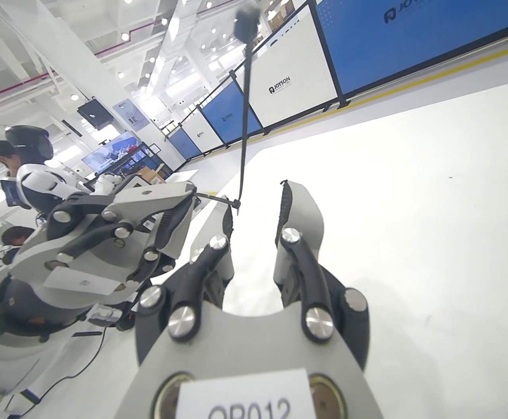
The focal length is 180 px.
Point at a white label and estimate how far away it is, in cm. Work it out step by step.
Pixel: (281, 394)
Opposite edges: (179, 394), (310, 394)
Apparent size = 310 - 179 = 131 px
Real size ≈ 3.3 cm
Depth = focal length * real size / apparent size = 180 * 3.3 / 131 = 4.5 cm
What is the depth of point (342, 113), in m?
1.972
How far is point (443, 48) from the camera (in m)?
1.439
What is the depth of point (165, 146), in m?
4.090
